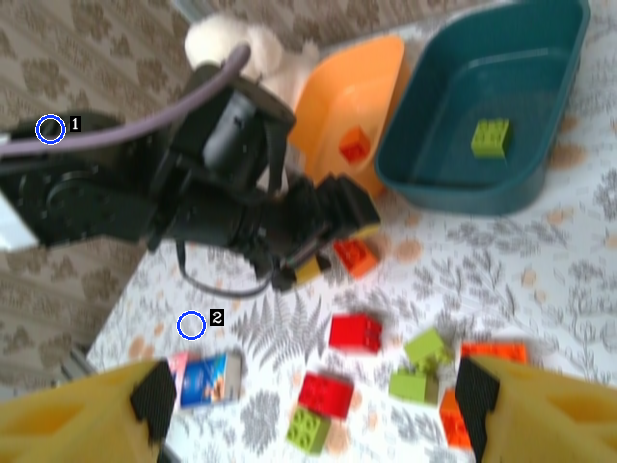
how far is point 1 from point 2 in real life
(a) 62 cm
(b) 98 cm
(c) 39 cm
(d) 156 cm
(c) 39 cm
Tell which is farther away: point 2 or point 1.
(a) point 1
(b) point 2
(b) point 2
